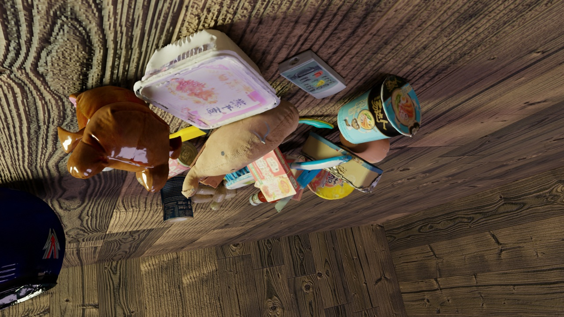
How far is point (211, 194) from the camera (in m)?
1.075
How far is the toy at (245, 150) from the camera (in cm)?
63.7
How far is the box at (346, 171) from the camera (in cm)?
87.1
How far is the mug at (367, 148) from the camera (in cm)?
91.0
